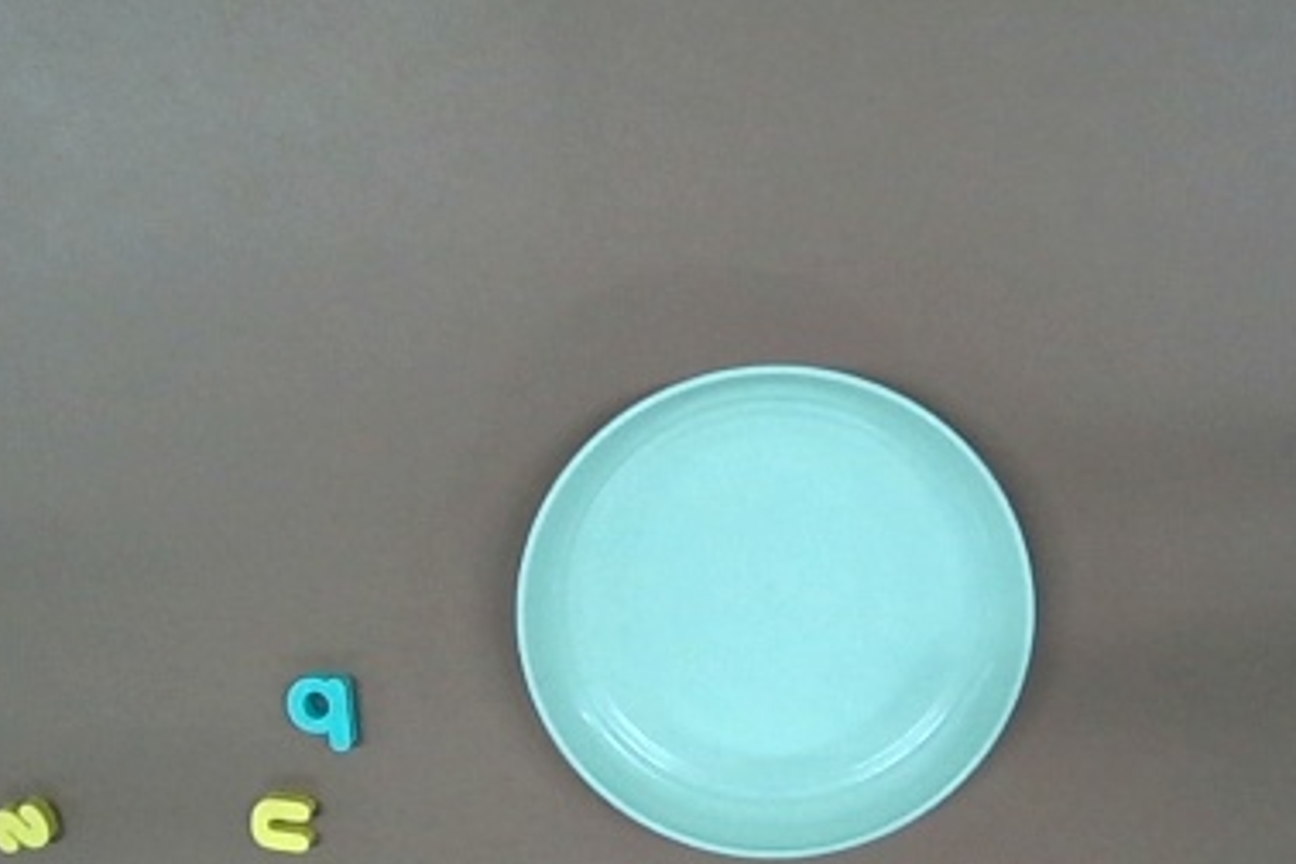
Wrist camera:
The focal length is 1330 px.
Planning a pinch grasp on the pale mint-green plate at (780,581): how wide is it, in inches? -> 7.8 in
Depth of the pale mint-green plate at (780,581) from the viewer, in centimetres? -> 52.6 cm
